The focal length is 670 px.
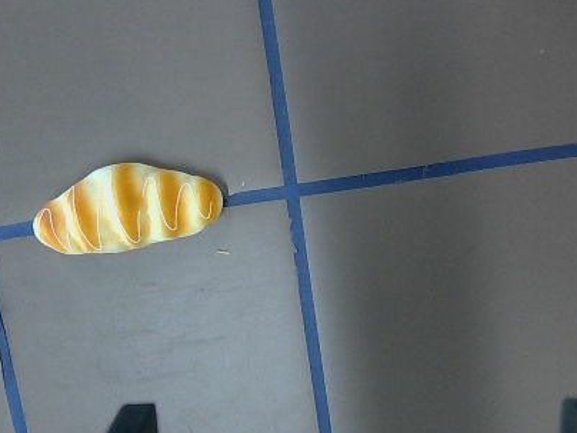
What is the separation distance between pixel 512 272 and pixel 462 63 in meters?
0.155

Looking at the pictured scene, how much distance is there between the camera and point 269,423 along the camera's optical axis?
0.508m

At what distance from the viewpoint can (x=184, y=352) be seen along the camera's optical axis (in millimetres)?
504

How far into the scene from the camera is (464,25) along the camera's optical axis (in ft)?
1.536

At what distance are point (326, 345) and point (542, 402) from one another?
0.170 m

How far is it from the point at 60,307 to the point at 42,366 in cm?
4.9

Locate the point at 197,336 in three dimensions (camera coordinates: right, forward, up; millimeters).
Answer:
(-68, 502, -90)

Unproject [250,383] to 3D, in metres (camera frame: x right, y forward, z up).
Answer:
(-0.029, 0.505, -0.127)

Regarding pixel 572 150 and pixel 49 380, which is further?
pixel 49 380

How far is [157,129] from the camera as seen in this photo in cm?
48.5

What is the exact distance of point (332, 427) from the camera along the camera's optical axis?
1.660 feet

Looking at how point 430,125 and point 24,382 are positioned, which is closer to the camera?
point 430,125

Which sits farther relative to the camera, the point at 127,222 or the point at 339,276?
the point at 339,276

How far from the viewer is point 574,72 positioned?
468 millimetres

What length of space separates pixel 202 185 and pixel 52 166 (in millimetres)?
113

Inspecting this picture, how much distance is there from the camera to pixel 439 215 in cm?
48.4

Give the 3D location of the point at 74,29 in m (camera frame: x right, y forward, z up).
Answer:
(-0.149, 0.480, 0.130)

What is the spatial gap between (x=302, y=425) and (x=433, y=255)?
16.5 centimetres

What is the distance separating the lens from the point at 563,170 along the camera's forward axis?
0.476 m

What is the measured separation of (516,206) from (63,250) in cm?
32.3

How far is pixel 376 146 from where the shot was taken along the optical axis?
18.91 inches
